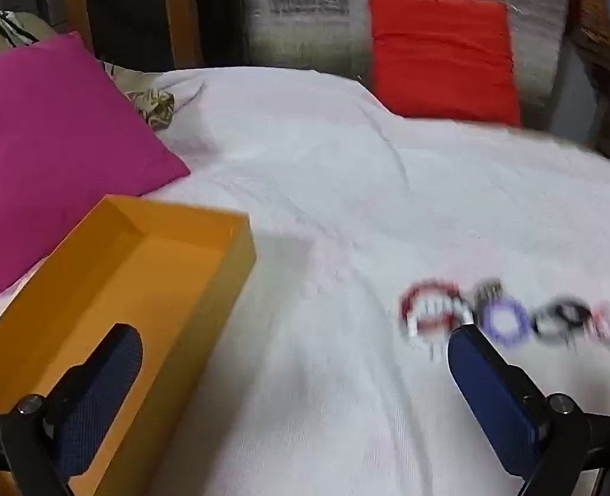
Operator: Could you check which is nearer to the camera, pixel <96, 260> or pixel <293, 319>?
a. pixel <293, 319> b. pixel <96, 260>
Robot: a. pixel <293, 319>
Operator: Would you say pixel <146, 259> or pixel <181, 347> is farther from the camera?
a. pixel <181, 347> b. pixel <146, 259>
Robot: b. pixel <146, 259>
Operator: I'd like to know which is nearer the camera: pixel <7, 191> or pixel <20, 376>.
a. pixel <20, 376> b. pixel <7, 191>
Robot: a. pixel <20, 376>
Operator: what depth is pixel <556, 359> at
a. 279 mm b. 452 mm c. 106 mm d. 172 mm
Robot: a. 279 mm
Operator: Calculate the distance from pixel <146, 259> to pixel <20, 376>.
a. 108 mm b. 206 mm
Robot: b. 206 mm
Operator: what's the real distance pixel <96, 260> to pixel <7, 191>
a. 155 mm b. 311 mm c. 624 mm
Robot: a. 155 mm
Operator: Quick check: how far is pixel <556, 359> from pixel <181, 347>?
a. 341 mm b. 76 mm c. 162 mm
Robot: a. 341 mm
